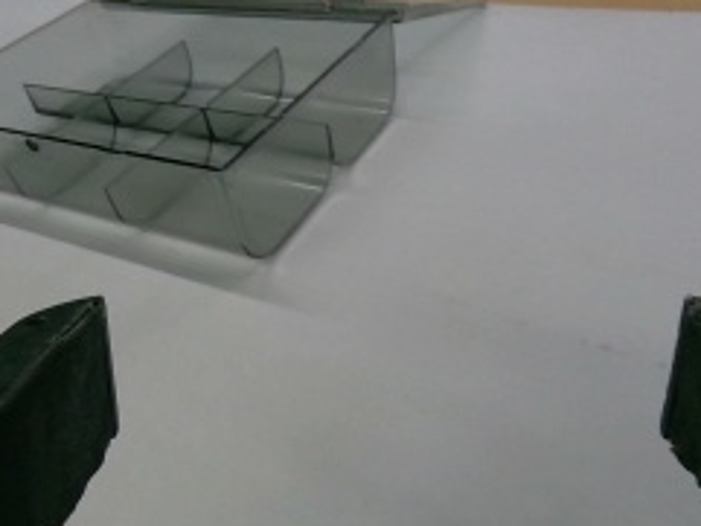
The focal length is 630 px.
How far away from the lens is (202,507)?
156 millimetres

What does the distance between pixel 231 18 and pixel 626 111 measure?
0.607ft

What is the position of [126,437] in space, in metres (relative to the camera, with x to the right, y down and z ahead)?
(-0.063, 0.049, 0.176)

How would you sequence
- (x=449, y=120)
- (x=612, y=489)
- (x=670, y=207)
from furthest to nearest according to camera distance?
(x=449, y=120)
(x=670, y=207)
(x=612, y=489)

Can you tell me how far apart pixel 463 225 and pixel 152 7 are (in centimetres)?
20.8

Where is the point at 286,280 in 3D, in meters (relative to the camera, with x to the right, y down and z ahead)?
(-0.022, 0.006, 0.217)

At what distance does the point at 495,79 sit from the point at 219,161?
137mm

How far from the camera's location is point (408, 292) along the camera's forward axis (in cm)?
20.5

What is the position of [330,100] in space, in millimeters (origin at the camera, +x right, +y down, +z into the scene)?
(-8, -60, 235)

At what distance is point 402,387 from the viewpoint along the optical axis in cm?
17.6

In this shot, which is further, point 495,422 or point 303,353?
point 303,353

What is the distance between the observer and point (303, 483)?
0.158m

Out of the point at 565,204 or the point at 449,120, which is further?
the point at 449,120

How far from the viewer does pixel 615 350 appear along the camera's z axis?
17.7 cm

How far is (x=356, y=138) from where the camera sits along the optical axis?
0.859 ft

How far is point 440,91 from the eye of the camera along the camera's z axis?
0.304 m

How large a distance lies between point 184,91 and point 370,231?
0.532 ft

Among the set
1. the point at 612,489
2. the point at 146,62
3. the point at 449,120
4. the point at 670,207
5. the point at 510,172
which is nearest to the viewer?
the point at 612,489

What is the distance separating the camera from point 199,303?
21.4cm

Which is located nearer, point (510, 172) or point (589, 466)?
point (589, 466)

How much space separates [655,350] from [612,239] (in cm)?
4.8

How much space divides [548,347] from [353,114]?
0.124 metres

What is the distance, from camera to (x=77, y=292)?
22.8 cm
